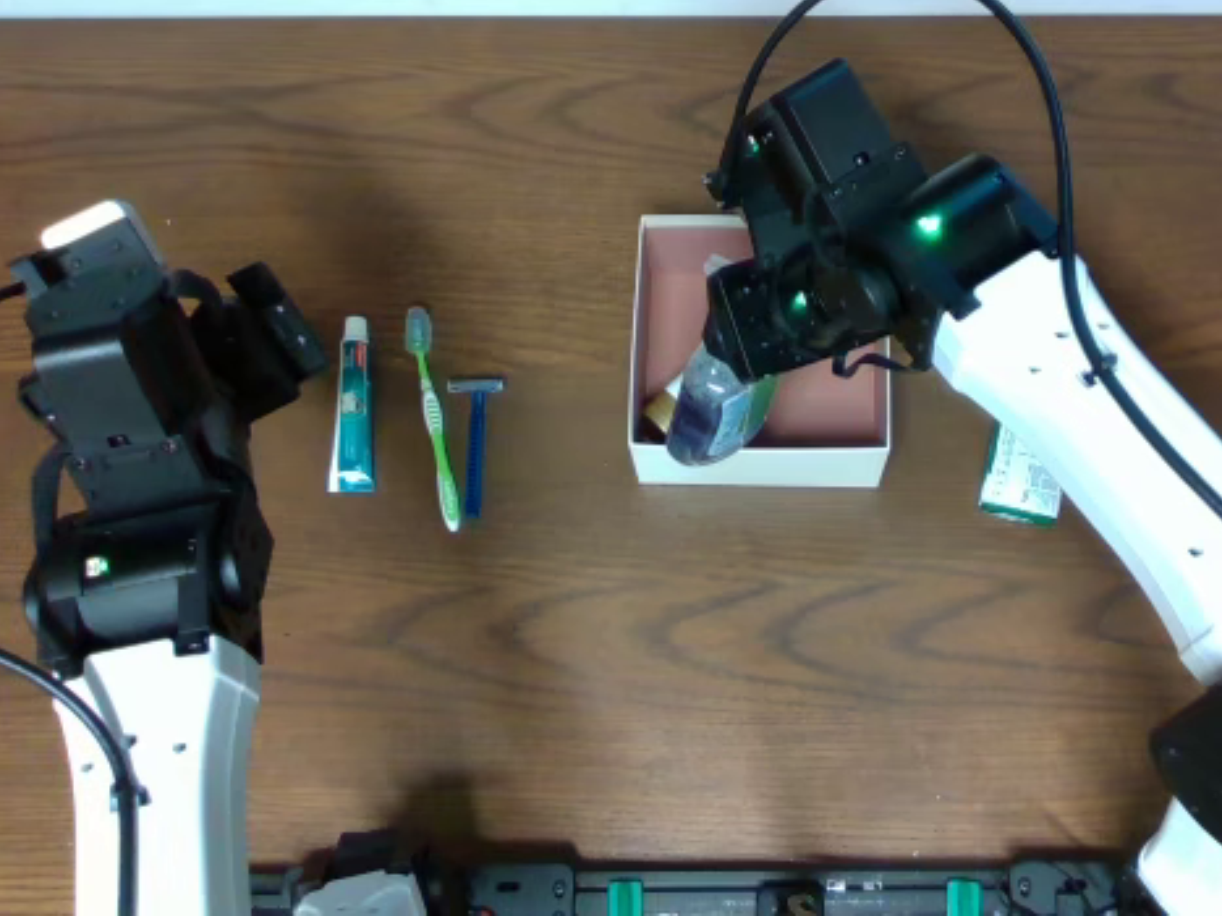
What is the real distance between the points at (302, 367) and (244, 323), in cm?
5.2
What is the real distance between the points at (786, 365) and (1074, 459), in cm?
22.2
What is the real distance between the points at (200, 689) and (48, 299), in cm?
18.4
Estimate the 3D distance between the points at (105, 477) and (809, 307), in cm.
34.2
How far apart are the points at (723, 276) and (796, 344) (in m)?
0.056
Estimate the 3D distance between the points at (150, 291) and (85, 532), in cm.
10.3
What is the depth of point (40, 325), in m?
0.488
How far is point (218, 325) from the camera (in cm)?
61.1
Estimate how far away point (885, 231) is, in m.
0.507
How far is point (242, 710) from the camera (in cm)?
48.8
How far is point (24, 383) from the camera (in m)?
0.609
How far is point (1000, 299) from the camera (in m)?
0.491
